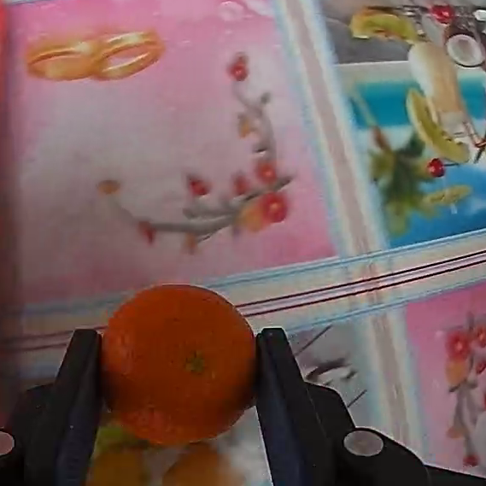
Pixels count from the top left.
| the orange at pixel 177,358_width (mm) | 32 |
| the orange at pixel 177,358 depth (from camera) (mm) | 101 |
